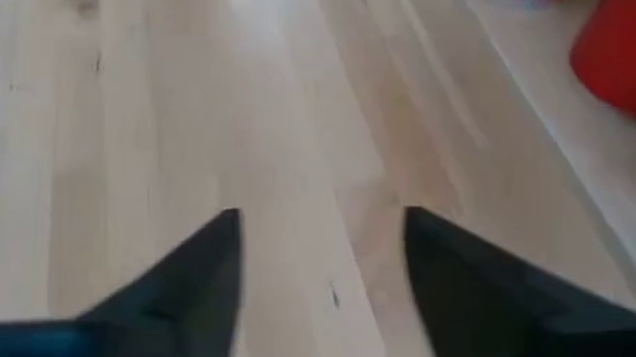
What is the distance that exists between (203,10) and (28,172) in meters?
0.242

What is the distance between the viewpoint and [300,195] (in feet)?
1.237

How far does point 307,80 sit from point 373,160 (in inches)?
4.11

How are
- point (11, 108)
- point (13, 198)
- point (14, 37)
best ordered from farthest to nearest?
1. point (14, 37)
2. point (11, 108)
3. point (13, 198)

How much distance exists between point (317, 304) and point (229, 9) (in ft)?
1.062

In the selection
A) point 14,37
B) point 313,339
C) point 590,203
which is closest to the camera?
point 590,203

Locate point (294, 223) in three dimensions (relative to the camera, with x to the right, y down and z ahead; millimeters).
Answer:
(-19, 35, 366)

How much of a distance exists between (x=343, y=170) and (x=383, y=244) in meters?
0.071

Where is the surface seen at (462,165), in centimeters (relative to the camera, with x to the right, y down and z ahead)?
(12.1, -1.1, 39.4)

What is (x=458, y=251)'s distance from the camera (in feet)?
0.286

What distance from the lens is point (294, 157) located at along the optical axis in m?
0.394

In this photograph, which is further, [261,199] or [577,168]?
[261,199]

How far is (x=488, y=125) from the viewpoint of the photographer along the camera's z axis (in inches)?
16.31

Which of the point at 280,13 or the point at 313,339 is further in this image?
the point at 280,13

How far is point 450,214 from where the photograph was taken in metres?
0.373

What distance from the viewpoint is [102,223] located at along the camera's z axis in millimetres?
360

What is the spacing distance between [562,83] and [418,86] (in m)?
0.190

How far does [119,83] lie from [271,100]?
152 mm

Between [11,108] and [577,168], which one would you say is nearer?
[577,168]

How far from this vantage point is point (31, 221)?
359 mm

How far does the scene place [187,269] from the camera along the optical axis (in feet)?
0.242

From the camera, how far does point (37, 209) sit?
1.195ft

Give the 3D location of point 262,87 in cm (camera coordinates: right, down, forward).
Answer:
(-5.3, -8.7, 42.9)
